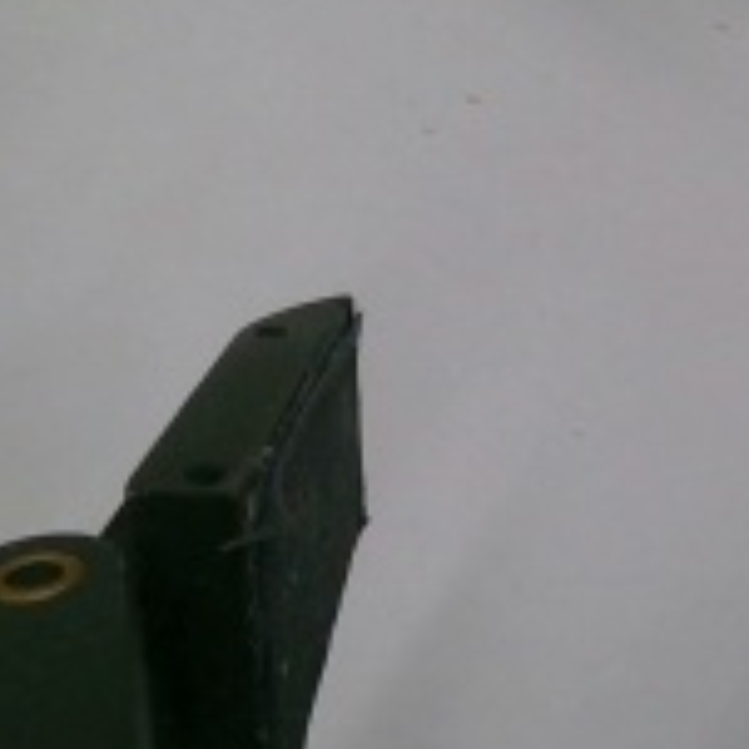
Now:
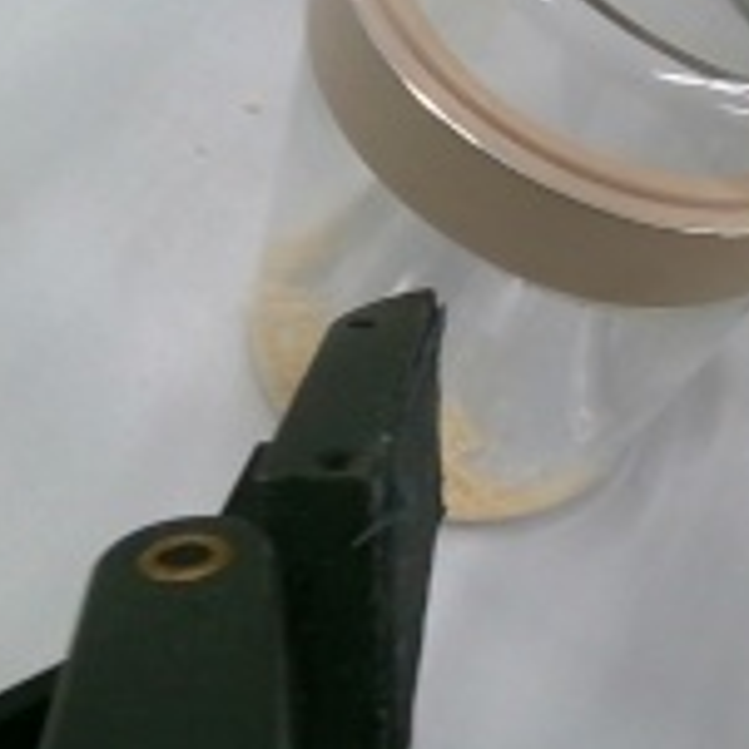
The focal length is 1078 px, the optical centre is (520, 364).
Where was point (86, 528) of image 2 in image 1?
hidden
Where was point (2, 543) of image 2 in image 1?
hidden
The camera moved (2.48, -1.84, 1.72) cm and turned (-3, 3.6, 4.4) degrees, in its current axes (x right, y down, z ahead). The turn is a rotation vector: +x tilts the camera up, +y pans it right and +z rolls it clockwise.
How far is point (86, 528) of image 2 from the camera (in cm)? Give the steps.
Same point in image 1: hidden, so can't triangulate
Depth by eye ≈ 17.4 cm
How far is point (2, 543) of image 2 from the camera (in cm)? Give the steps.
Same point in image 1: hidden, so can't triangulate
Depth by eye ≈ 16.9 cm
